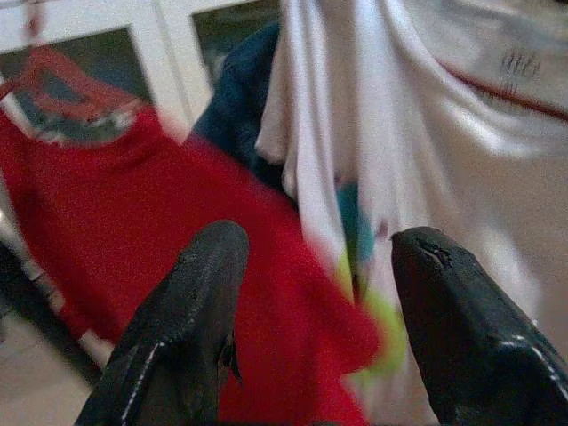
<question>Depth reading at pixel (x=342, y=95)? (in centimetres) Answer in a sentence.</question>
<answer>It's roughly 26.8cm from the lens.</answer>
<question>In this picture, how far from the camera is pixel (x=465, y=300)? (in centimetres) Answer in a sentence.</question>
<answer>It's 6.7cm away.</answer>
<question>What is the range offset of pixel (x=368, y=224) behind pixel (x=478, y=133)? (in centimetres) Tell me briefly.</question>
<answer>Estimated 4.1cm.</answer>
